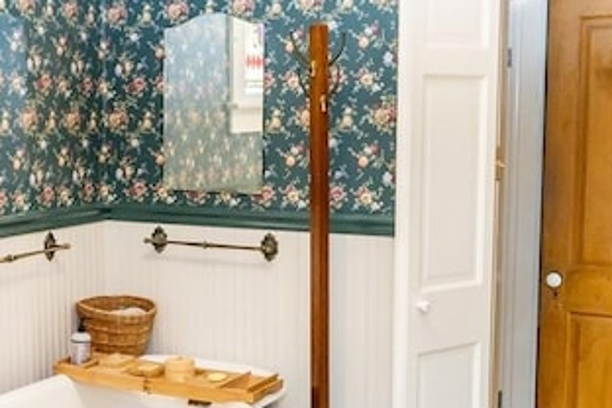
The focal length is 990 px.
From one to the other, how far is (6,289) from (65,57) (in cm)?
96

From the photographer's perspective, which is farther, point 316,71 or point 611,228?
point 611,228

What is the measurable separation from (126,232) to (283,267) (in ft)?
2.36

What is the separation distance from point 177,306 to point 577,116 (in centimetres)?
180

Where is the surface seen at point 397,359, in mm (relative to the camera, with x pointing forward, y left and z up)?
(3309, -298, -517)

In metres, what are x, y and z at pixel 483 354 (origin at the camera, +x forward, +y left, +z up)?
(3.52, -0.61, -0.52)

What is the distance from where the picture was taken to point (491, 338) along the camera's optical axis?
11.7ft

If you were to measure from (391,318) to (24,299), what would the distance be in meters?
1.36

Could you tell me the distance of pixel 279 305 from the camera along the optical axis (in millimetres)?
3827

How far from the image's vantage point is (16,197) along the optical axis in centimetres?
354

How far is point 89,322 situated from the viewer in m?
3.79

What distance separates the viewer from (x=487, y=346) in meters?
3.53

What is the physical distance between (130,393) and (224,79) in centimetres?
125

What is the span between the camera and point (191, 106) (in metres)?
3.90

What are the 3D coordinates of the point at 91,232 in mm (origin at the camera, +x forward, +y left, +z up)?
(3987, 883, -117)

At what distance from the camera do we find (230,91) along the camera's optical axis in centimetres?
383

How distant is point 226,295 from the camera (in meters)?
3.92

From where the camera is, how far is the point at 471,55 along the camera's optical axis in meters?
3.35

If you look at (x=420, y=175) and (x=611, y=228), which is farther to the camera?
(x=611, y=228)

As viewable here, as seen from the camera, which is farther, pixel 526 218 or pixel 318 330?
pixel 526 218

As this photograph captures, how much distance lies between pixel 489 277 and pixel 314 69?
94 centimetres
